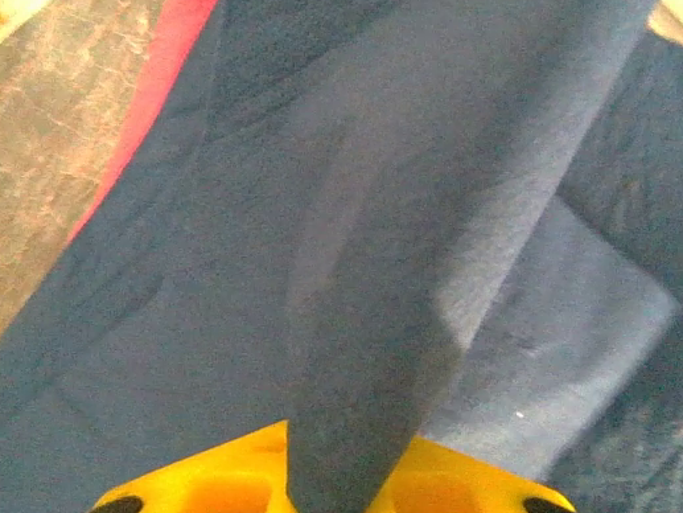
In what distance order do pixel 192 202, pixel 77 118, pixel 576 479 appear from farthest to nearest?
pixel 77 118 → pixel 192 202 → pixel 576 479

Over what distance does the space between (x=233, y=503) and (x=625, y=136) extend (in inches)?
4.76

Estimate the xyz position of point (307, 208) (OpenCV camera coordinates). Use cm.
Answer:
(-0.9, -1.3, 13.4)

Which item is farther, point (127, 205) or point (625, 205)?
point (127, 205)

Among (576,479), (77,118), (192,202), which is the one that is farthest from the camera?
(77,118)

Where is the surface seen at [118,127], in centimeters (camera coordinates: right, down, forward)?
(-10.1, -5.8, 23.0)

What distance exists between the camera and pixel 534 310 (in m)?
0.129

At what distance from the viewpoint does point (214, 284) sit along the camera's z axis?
0.141m

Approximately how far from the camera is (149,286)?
14.7 centimetres

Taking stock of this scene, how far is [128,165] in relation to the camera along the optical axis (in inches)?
6.18

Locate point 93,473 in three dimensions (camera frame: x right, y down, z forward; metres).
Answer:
(-0.066, 0.058, 0.135)

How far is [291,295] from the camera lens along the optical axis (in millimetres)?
134

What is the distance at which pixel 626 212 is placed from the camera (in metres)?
0.126

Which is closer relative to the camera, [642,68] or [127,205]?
[642,68]

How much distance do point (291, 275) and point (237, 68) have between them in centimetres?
6.1

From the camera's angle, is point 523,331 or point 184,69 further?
point 184,69

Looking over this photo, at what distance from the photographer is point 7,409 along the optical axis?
0.473 feet

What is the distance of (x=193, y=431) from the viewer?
0.440 feet

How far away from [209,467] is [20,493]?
0.100 meters

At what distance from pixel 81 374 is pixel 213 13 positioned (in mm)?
114

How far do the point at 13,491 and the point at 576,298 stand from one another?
0.156 meters

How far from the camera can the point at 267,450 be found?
0.254 feet

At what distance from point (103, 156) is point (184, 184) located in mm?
104
